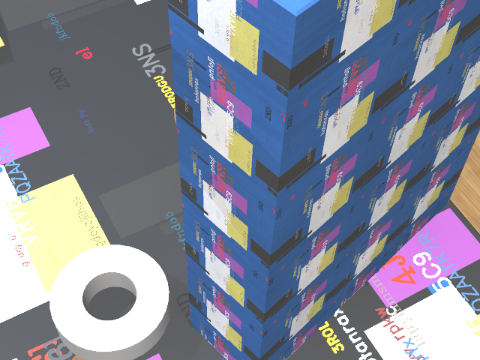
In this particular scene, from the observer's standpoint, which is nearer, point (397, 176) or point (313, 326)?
point (397, 176)

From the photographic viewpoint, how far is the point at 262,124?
0.854 feet

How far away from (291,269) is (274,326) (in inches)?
2.04

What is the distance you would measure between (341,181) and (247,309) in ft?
0.295

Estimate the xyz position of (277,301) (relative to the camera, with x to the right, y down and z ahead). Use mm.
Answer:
(18, 58, 368)

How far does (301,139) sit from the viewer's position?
0.878 ft

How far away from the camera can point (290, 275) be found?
0.357 meters

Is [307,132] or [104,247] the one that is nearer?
[307,132]

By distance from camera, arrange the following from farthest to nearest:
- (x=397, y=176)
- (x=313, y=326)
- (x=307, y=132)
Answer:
(x=313, y=326), (x=397, y=176), (x=307, y=132)

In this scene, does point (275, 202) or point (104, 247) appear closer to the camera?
point (275, 202)

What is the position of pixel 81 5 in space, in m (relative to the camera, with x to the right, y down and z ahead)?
(-0.129, -0.142, 0.628)

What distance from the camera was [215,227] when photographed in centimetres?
34.6

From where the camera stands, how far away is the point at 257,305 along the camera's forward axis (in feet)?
1.196

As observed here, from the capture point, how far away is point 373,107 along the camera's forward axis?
301mm

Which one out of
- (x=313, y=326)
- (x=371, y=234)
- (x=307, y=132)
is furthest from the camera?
(x=313, y=326)

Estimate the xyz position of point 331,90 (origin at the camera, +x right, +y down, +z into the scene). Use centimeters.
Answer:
(3.1, -3.0, 26.1)

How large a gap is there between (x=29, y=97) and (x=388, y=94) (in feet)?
1.123

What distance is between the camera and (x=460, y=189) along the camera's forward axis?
1441 mm

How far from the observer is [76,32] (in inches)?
24.03

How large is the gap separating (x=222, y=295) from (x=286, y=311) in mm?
33

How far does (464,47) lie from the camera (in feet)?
1.112

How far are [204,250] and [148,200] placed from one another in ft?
0.504

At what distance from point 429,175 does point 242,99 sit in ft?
0.678
